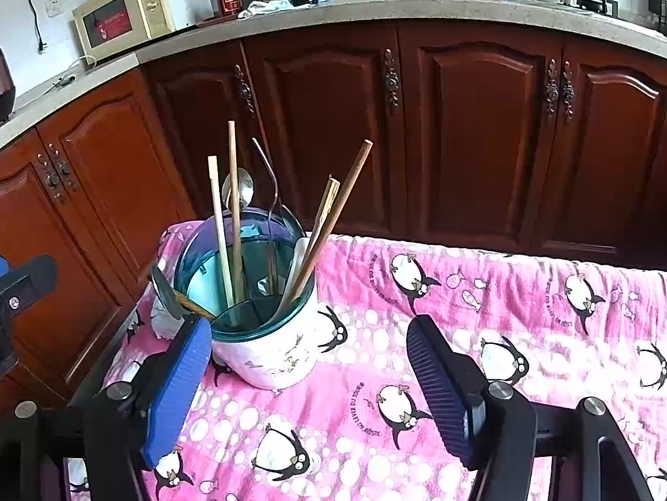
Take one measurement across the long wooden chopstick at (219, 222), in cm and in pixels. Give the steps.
Real span: about 14.4 cm
Opposite edges: (211, 155), (229, 306)
Span in pixels = sqrt((229 - 211)^2 + (306 - 155)^2) = 152 px
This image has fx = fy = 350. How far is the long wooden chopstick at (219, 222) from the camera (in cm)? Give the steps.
Distance from the camera = focal length * real span / span in pixels = 350 * 14.4 / 152 = 33.2 cm
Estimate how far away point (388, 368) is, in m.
0.317
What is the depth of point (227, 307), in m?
0.329
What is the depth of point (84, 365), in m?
0.864
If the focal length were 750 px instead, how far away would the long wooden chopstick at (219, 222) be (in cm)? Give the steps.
Distance from the camera = focal length * real span / span in pixels = 750 * 14.4 / 152 = 71.1 cm
